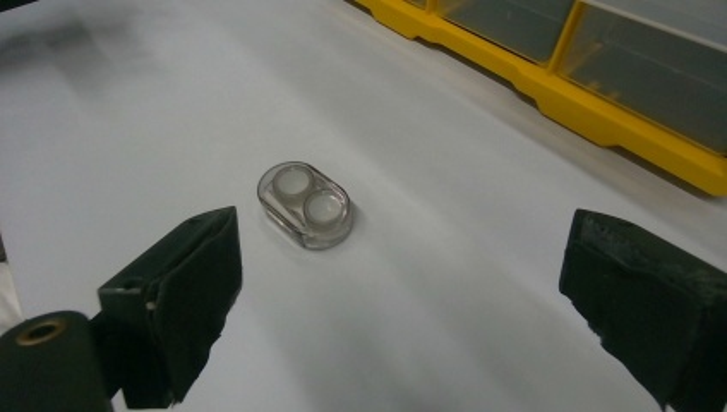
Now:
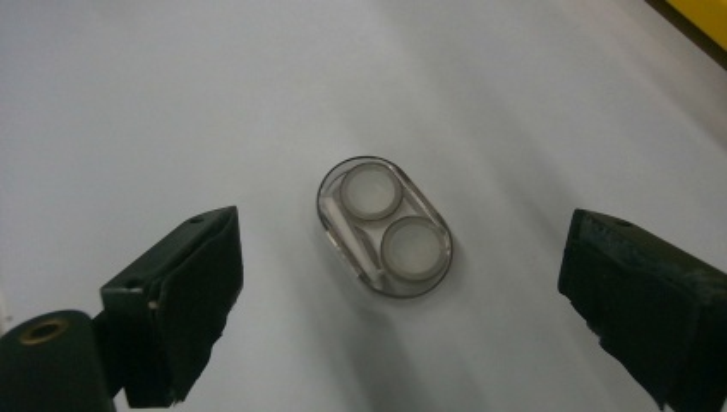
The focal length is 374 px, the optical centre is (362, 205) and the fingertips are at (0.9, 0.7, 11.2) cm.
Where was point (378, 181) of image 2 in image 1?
[297, 174]
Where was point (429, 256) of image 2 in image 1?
[334, 209]
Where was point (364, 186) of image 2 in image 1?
[288, 179]
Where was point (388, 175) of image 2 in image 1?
[303, 171]
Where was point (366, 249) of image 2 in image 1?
[293, 214]
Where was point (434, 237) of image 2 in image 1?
[335, 198]
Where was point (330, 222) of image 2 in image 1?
[269, 204]
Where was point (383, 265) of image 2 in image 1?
[306, 221]
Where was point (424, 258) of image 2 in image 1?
[331, 211]
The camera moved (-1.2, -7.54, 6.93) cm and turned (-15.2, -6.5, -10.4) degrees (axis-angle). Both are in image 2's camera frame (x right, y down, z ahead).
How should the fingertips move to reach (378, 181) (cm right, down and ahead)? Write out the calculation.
Same point in image 1: (297, 174)
Lens distortion: small
With the camera's turn undone = (297, 174) rotated by (15.2, 6.5, 10.4) degrees = (354, 63)
Disparity in y = 63 − 181 = -118 px
Pixels from centre = 63 − 205 = -142 px
Depth = (focal length × move down − pixels from centre × move ahead) / disparity = (374 × (-7.54) − (-142) × 6.93) / (-118) = (-2819.96 − (-984.06)) / (-118) = -1835.9 / (-118) = 15.6 cm
Right of the camera = (x − centre x) × depth / focal length = (378 − 362) × 15.6 / 374 = 0.7 cm
Down from the camera = (y − centre y) × depth / focal length = (181 − 205) × 15.6 / 374 = -1.0 cm
From the fingertips = (right, down, depth) − fingertips = (0.7, -1.0, 15.6) − (0.9, 0.7, 11.2) = (-0.2, -1.7, 4.4) cm
Would the fingertips close on that exact spot? no
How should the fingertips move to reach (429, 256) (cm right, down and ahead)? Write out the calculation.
Same point in image 1: (334, 209)
Lens distortion: small
With the camera's turn undone = (334, 209) rotated by (15.2, 6.5, 10.4) degrees = (385, 107)
Disparity in y = 107 − 256 = -149 px
Pixels from centre = 107 − 205 = -98 px
Depth = (focal length × move down − pixels from centre × move ahead) / disparity = (374 × (-7.54) − (-98) × 6.93) / (-149) = (-2819.96 − (-679.14)) / (-149) = -2140.82 / (-149) = 14.4 cm
Right of the camera = (x − centre x) × depth / focal length = (429 − 362) × 14.4 / 374 = 2.6 cm
Down from the camera = (y − centre y) × depth / focal length = (256 − 205) × 14.4 / 374 = 2.0 cm
From the fingertips = (right, down, depth) − fingertips = (2.6, 2.0, 14.4) − (0.9, 0.7, 11.2) = (1.7, 1.3, 3.2) cm
Would the fingertips close on that exact spot? no
